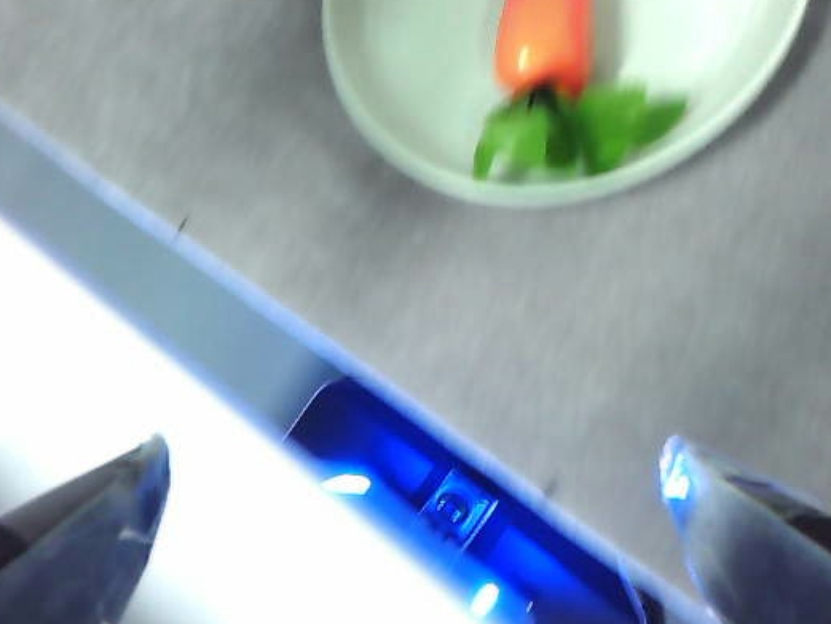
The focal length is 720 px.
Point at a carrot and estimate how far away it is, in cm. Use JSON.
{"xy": [546, 48], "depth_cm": 27.5}
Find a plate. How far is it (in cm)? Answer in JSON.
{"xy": [699, 16], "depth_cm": 29.7}
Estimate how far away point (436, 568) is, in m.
0.30
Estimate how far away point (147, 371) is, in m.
0.36
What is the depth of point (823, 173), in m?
0.28
